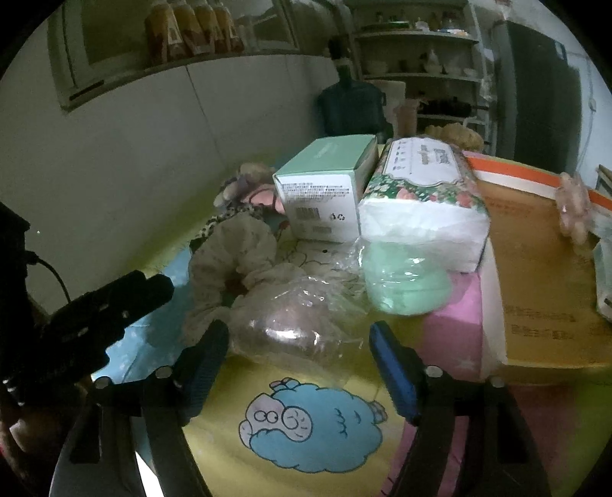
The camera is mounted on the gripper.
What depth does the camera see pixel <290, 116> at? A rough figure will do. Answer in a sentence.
In camera coordinates, pixel <290, 116> has a depth of 0.66m.
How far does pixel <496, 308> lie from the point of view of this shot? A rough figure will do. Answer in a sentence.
Relative to the camera, pixel <496, 308> sits at a depth of 0.09m.
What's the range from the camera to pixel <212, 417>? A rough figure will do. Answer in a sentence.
Pixel <212, 417> has a depth from the camera of 0.11m.
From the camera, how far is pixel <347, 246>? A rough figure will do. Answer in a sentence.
The image puts pixel <347, 246> at a depth of 0.19m.
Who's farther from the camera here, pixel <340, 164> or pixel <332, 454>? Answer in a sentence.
Of pixel <340, 164> and pixel <332, 454>, the more distant from the viewpoint is pixel <340, 164>.
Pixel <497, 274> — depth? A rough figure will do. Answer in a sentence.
The distance from the camera to pixel <497, 274> is 0.09m.
